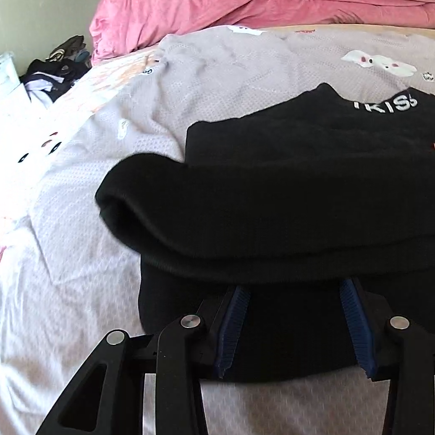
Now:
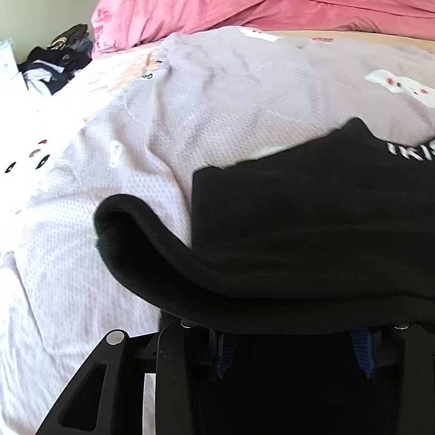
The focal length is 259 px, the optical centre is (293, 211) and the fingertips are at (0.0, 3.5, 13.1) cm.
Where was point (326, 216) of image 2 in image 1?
[291, 145]
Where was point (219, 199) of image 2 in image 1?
[207, 141]
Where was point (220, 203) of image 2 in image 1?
[207, 143]
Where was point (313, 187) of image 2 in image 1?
[281, 127]
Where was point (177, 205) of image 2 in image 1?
[174, 152]
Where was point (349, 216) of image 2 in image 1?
[311, 144]
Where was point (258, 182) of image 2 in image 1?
[240, 127]
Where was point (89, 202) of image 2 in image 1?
[101, 161]
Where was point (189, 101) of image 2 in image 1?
[185, 85]
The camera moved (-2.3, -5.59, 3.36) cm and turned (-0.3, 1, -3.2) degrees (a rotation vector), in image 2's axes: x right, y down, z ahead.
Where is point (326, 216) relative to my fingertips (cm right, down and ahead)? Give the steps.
Same point in image 1: (291, 145)
Lens distortion: small
Corrected for the turn = (291, 145) rotated by (0.3, -1, 3.2) degrees = (290, 143)
Disparity in y = 143 - 216 = -73 px
Pixels from centre = 143 - 211 = -68 px
Depth = (focal length · move down - pixels from centre · move ahead) / disparity = (259 · (-5.59) - (-68) · 3.36) / (-73) = (-1447.81 - (-228.48)) / (-73) = -1219.33 / (-73) = 16.7 cm
Right of the camera = (x - centre x) · depth / focal length = (326 - 293) · 16.7 / 259 = 2.1 cm
Down from the camera = (y - centre y) · depth / focal length = (216 - 211) · 16.7 / 259 = 0.3 cm
Offset = (right, down, depth) - fingertips = (2.1, 0.3, 16.7) - (0.0, 3.5, 13.1) = (2.1, -3.2, 3.6) cm
Would closing now pinch that exact spot? no
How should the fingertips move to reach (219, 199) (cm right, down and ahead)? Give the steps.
Same point in image 1: (207, 141)
Lens distortion: too large to triangulate
Depth ≈ 16.9 cm
Right of the camera ≈ -5.0 cm
Down from the camera ≈ -0.8 cm
Offset = (right, down, depth) - fingertips = (-5.0, -0.8, 16.9) - (0.0, 3.5, 13.1) = (-5.0, -4.3, 3.8) cm
Would closing now pinch that exact spot? no
